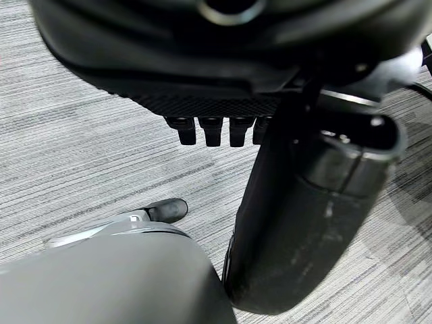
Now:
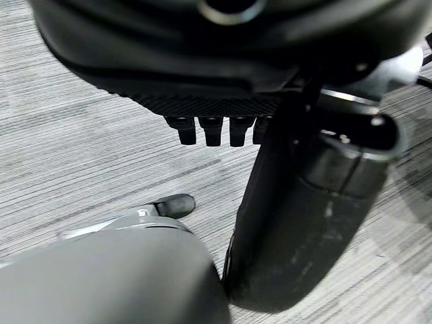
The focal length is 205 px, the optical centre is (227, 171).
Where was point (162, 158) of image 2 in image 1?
[154, 161]
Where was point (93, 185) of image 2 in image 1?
[82, 190]
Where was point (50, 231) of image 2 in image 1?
[37, 238]
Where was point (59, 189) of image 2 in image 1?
[46, 194]
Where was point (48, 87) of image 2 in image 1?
[36, 88]
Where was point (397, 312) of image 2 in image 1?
[387, 313]
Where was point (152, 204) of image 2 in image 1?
[144, 209]
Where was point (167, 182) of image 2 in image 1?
[159, 186]
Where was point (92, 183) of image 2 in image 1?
[81, 188]
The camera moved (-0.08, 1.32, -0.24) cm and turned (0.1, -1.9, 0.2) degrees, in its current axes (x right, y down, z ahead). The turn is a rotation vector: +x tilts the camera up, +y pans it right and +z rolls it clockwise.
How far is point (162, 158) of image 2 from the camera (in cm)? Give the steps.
In image 1: (154, 161)
Lens distortion: small
With the camera's turn undone = (154, 161) rotated by (-0.1, 1.9, -0.2) degrees = (162, 162)
Parallax in y = 162 - 158 = 4 px, too small to triangulate
Estimated depth ≈ 59.4 cm
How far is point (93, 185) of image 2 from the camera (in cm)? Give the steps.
In image 1: (82, 190)
Lens distortion: small
With the camera's turn undone = (82, 190) rotated by (-0.1, 1.9, -0.2) degrees = (92, 190)
Parallax in y = 190 - 185 = 5 px, too small to triangulate
Estimated depth ≈ 54.3 cm
